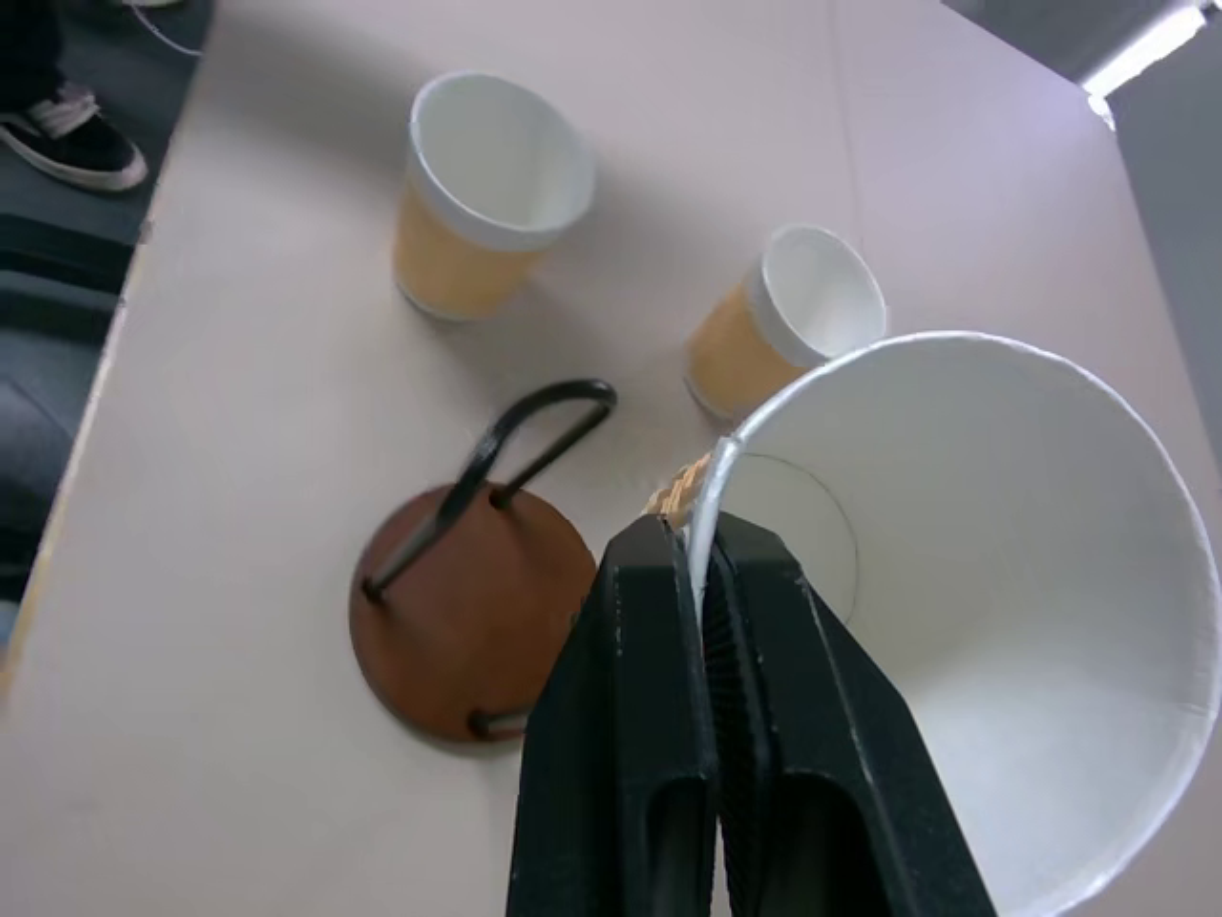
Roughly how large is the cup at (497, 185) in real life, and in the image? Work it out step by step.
Physical size: about 9.5 cm
Edges: (481, 315), (511, 82)
Apparent size = sqrt((511 - 481)^2 + (315 - 82)^2) = 235 px
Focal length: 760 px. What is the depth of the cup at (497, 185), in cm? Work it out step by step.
Depth = focal length * physical size / apparent size = 760 * 9.5 / 235 = 30.7 cm
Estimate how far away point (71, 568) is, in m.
0.24
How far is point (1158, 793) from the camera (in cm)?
9.3
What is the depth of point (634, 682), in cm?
6.3
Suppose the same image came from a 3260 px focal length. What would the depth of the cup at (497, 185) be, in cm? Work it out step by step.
Depth = focal length * physical size / apparent size = 3260 * 9.5 / 235 = 131.8 cm
